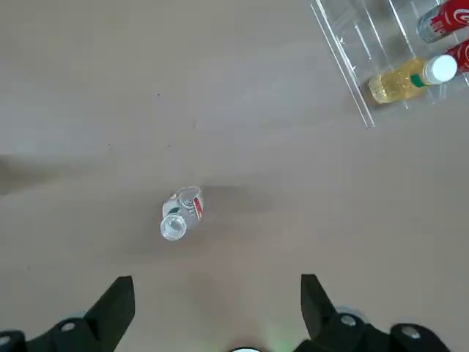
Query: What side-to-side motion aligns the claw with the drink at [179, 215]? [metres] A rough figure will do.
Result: left 0.08
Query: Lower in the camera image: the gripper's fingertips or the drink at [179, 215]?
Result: the gripper's fingertips
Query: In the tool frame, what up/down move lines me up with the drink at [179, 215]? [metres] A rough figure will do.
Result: down 0.04
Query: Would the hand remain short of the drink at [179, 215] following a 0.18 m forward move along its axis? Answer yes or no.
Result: yes
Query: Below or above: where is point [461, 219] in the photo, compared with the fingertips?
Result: above
